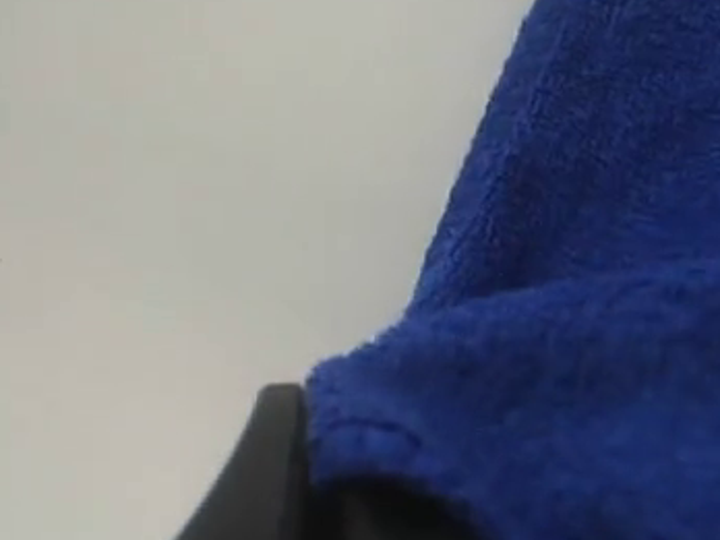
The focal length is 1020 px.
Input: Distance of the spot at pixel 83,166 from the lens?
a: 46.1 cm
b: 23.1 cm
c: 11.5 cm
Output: b
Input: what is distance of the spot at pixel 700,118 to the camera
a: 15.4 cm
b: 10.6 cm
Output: a
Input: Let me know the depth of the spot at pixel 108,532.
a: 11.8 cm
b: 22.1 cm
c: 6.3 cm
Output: b
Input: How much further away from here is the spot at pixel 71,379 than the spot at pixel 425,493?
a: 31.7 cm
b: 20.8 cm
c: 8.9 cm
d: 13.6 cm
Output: d
